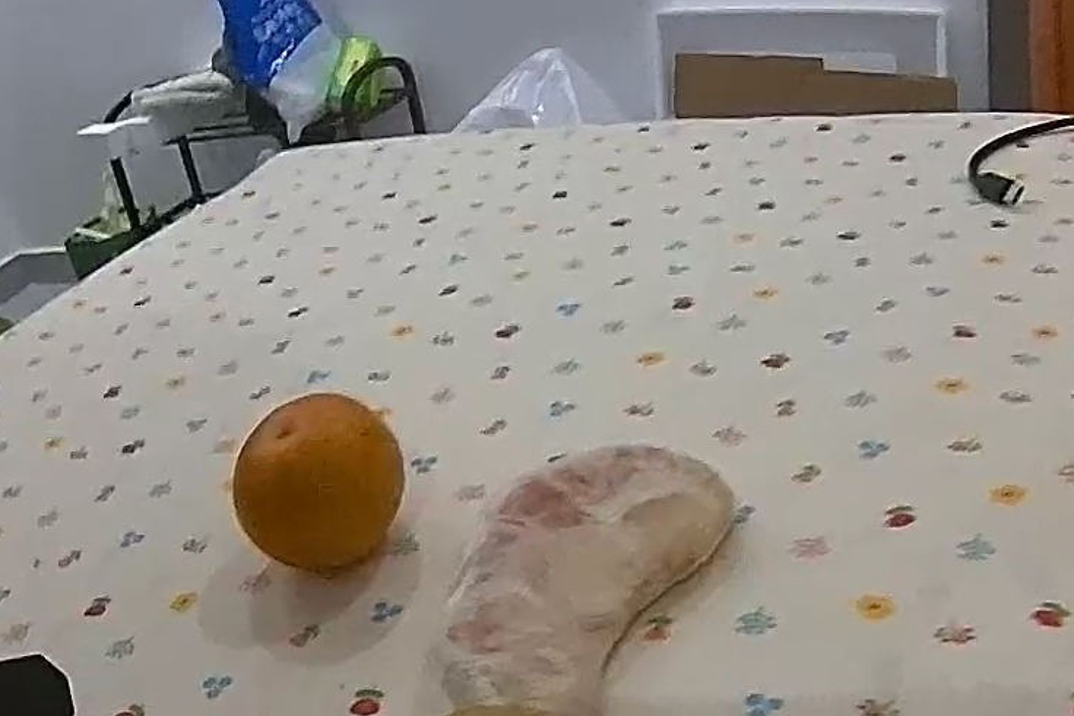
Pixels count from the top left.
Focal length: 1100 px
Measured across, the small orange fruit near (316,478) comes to 0.040 m.
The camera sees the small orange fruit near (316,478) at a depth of 0.242 m.
